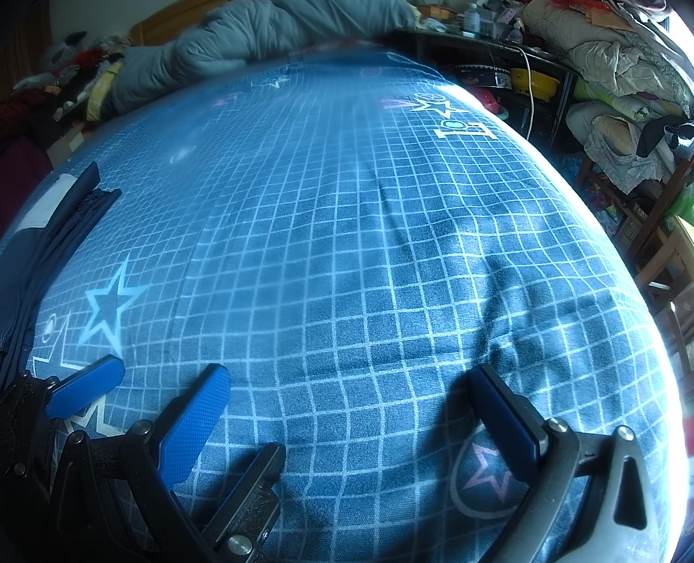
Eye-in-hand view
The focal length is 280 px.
depth from camera for the point at 265,146
A rough figure will do.
=> 27 cm.
depth from camera for the point at 430,516
A rough figure will do.
=> 8 cm.
depth from camera for the point at 146,329
A rough figure will do.
=> 14 cm.
depth from camera for the point at 278,364
A rough figure will do.
=> 13 cm.
depth from camera for the point at 227,303
A rough figure will do.
=> 15 cm.
depth from camera for the point at 499,365
A rough figure will do.
=> 12 cm.
Does the point at 495,109 sit beyond the 300 cm mark from the camera? Return a boolean.
=> False
I'm wondering how far the point at 265,146 is from the point at 146,329. A rough figure will do.
=> Close to 22 cm.
